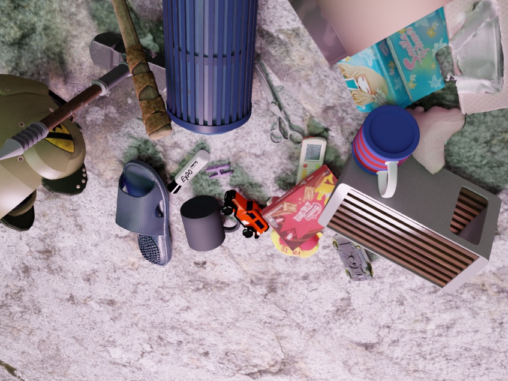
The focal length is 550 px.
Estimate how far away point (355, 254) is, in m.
0.959
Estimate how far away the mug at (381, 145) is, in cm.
73.2
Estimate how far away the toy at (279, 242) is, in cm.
96.8
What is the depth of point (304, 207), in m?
0.895
